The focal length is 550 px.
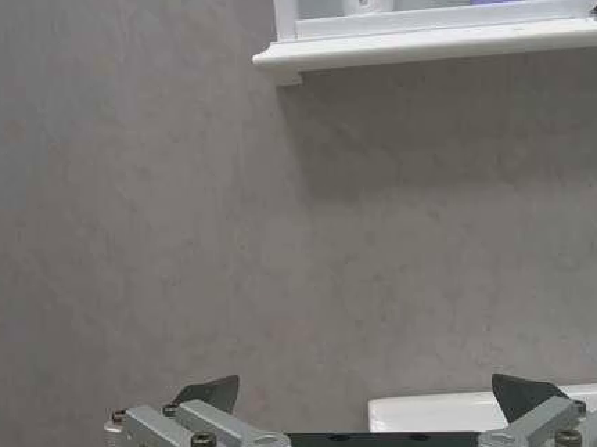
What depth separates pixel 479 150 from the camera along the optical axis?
2.069 ft

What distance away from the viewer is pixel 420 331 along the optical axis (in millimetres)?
671

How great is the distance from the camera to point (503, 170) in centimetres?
63.1

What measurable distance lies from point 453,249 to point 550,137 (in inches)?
6.71

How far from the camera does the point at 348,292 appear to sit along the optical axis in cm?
67.5

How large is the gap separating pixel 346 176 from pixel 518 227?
21.5 cm

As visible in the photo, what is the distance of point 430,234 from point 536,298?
15.5 cm

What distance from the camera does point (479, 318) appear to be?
660mm

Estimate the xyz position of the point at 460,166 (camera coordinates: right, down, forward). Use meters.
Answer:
(0.191, -0.067, 0.637)

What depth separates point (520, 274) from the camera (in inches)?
25.46

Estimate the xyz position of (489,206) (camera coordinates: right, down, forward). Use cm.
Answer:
(22.8, -2.0, 63.9)

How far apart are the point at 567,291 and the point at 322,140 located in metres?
0.351

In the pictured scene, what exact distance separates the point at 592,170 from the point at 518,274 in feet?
0.484

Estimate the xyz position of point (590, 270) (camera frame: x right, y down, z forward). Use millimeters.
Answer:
(355, 57, 636)

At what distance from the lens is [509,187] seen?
632mm

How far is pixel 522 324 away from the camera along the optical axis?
0.656m

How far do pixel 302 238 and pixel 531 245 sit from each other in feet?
0.908

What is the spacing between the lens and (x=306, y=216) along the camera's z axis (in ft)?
2.191
